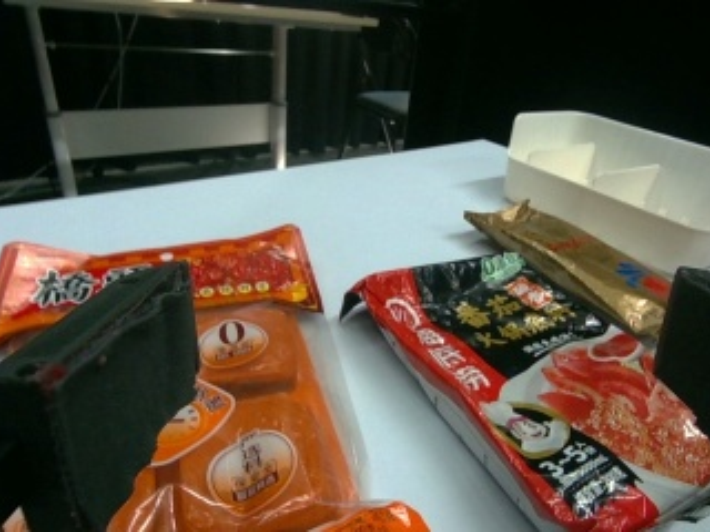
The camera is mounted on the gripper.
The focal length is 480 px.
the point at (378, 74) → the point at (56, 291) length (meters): 2.251
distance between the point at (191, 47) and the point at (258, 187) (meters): 1.684
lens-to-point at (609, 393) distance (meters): 0.221
